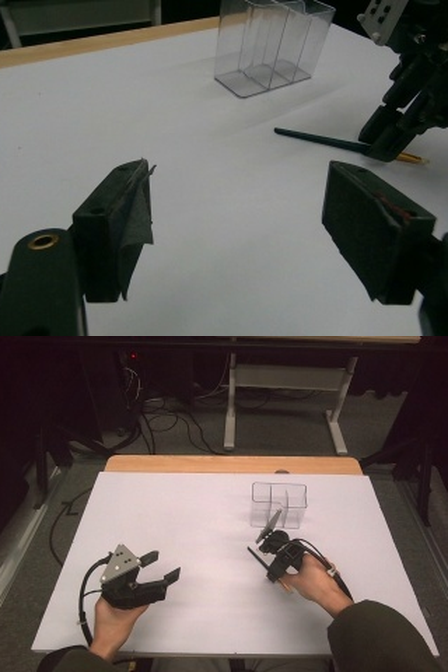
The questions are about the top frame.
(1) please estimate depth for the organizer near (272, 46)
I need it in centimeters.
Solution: 37.3 centimeters.
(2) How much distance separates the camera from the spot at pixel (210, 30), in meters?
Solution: 0.546 meters.
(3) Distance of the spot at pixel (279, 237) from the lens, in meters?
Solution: 0.250 meters.
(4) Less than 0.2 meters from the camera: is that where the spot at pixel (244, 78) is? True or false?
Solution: False.
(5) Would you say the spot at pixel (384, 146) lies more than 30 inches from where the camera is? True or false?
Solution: False.
